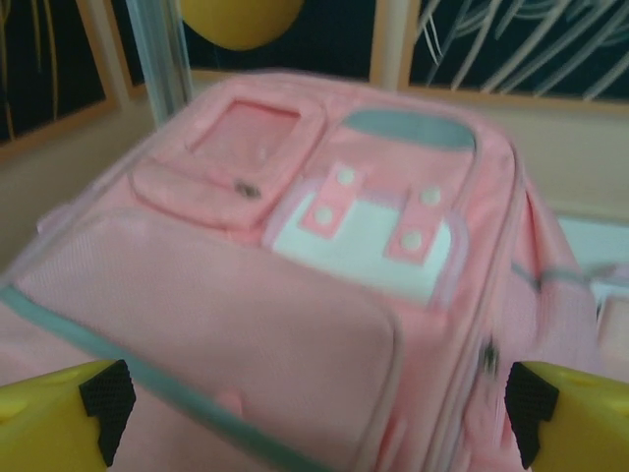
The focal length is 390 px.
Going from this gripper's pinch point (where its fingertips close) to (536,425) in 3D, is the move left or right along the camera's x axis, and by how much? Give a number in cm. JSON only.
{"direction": "right", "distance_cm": 4.7}

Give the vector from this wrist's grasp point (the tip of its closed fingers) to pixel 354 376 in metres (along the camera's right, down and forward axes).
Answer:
(0.018, 0.030, 0.086)

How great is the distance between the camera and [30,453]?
63mm

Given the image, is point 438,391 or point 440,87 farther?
point 440,87

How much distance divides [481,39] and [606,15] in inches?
4.05

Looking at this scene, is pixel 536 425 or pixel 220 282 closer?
pixel 536 425

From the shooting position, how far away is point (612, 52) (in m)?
0.358

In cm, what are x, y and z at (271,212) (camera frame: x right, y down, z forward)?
(-2.8, -1.7, 26.5)

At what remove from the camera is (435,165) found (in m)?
0.269

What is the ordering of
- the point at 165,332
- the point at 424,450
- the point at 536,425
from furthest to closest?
the point at 165,332, the point at 424,450, the point at 536,425

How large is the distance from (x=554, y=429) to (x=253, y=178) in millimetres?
238

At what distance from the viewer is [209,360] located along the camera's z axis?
0.187 meters

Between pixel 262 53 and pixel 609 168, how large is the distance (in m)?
0.393

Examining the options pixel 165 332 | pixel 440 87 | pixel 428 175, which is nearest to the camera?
pixel 165 332

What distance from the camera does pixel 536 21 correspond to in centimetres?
35.8

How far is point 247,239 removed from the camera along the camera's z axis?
25.2cm

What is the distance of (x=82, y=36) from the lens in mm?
347

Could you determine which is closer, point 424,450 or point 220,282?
point 424,450

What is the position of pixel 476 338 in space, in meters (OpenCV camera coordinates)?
(0.084, 0.051, 0.198)

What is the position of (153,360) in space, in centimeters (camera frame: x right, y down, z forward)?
(-7.7, 5.9, 18.7)

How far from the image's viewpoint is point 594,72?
0.369 m

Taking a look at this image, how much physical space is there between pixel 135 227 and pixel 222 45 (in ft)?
0.928

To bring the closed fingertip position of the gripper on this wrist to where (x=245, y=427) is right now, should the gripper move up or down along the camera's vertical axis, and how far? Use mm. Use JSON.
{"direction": "down", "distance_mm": 46}

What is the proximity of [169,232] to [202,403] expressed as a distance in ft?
0.384

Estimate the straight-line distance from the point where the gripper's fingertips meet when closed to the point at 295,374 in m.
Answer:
0.093

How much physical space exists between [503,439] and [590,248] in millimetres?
285

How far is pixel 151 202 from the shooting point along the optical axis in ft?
0.884
